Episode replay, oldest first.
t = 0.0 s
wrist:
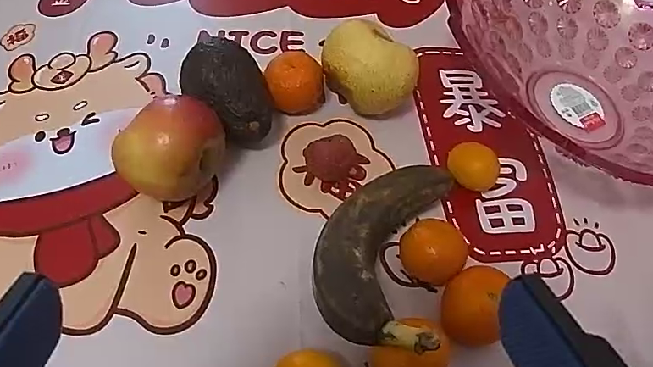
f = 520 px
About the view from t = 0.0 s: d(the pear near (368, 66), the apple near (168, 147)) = 14 centimeters
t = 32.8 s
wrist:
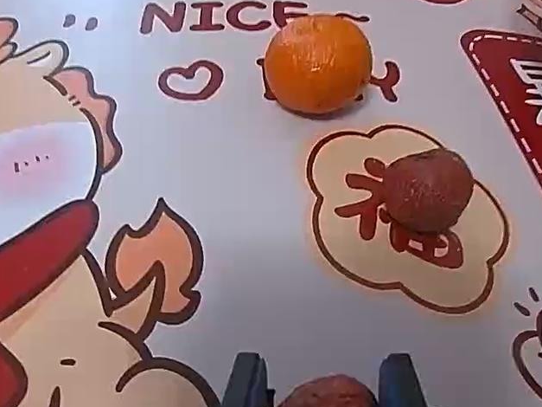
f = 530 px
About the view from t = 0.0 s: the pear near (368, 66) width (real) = 7 centimeters
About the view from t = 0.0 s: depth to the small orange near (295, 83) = 36 centimeters
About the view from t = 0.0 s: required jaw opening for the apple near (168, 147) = 6 centimeters
